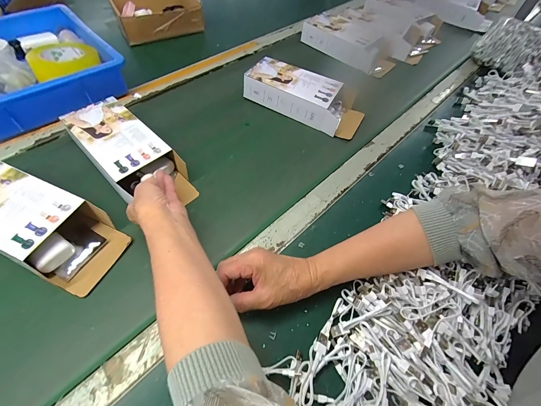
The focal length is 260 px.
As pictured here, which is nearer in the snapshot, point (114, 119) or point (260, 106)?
point (114, 119)

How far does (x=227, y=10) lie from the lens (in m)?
1.308

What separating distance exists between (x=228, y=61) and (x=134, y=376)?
26.11 inches

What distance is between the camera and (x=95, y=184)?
0.446m

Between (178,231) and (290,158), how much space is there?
280 mm

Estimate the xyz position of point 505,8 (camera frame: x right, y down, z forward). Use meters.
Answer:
(0.853, -0.705, 0.944)

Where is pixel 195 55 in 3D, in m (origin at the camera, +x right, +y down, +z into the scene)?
(-0.225, -0.442, 0.789)

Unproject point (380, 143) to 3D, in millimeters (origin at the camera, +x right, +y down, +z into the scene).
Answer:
(219, -119, 526)

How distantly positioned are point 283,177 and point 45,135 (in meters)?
0.448

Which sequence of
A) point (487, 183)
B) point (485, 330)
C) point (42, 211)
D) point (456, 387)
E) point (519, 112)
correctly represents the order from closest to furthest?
point (456, 387) < point (485, 330) < point (42, 211) < point (487, 183) < point (519, 112)

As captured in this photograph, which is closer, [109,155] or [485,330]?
[485,330]

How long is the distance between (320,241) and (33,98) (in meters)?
0.540

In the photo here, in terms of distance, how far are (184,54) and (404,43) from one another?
2.002 feet

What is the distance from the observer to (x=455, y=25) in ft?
2.691

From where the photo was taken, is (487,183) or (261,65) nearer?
(487,183)

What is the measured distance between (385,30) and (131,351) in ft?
2.914

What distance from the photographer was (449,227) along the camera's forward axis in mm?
303

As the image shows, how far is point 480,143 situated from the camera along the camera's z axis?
1.514 ft

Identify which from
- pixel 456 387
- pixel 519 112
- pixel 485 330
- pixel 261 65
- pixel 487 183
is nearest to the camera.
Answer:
pixel 456 387

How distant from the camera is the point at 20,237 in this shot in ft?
1.090

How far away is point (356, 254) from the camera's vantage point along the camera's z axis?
1.048 feet

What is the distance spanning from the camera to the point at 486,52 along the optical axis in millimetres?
673

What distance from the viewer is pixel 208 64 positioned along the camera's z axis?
0.651 metres
